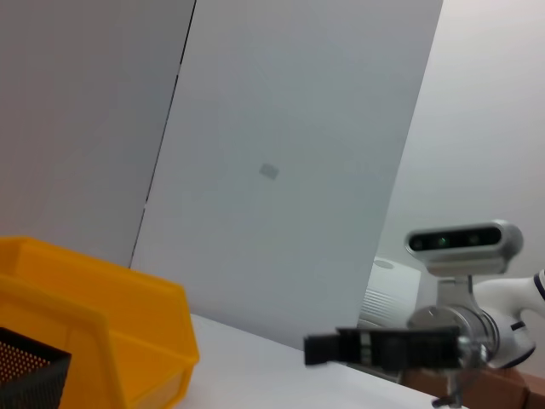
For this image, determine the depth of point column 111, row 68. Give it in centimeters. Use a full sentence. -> The range from the camera to point column 111, row 68 is 71.0 centimeters.
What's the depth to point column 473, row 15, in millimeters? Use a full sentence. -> The camera is separated from point column 473, row 15 by 2523 millimeters.
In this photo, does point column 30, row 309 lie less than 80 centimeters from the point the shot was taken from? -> yes
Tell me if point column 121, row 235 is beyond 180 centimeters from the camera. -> no
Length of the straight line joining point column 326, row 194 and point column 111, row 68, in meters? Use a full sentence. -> The straight-line distance between point column 326, row 194 and point column 111, row 68 is 0.376 meters.
